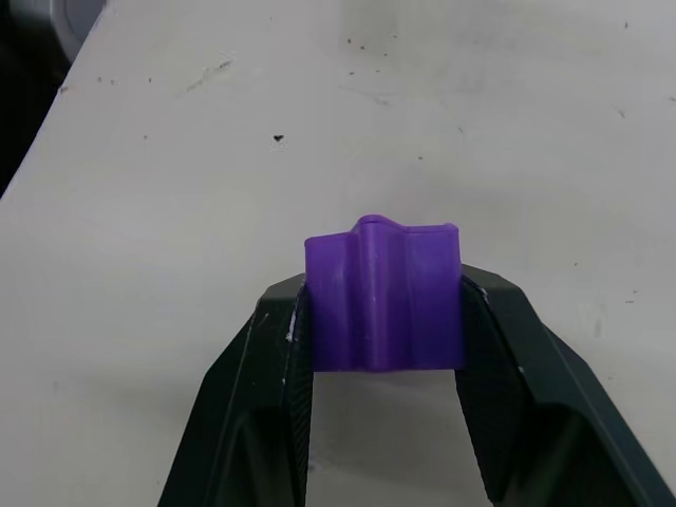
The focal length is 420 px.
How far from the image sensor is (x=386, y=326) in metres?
0.075

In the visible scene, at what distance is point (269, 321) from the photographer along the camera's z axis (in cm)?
7.2

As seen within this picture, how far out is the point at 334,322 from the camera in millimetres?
82

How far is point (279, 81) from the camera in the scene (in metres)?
0.129

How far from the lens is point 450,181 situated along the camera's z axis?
11.7cm

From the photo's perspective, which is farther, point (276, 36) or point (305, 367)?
point (276, 36)

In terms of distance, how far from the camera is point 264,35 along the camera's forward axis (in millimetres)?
135

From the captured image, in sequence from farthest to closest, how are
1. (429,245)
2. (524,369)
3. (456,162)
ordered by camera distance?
1. (456,162)
2. (429,245)
3. (524,369)

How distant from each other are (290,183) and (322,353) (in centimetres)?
5.4

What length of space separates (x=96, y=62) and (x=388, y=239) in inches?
4.59

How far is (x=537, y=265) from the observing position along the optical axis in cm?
11.0

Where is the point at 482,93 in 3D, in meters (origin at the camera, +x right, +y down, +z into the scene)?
(0.044, -0.048, 0.127)

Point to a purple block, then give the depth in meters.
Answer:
[382,297], 0.076 meters

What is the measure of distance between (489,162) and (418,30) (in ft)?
0.171

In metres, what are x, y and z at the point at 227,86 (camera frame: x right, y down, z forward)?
(-0.034, -0.051, 0.128)

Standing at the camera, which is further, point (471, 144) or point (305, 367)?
point (471, 144)

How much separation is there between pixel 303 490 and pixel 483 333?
4.1 cm

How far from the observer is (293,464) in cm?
6.4
